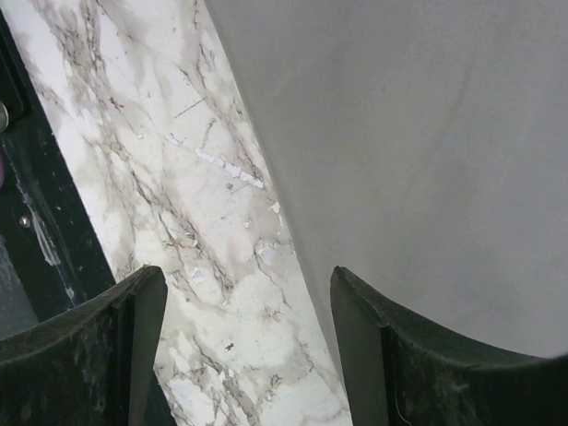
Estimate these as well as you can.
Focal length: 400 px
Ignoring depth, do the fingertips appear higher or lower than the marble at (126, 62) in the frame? lower
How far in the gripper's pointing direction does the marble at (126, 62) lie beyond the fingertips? 8 inches
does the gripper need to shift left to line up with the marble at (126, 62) yes
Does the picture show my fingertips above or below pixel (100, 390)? above
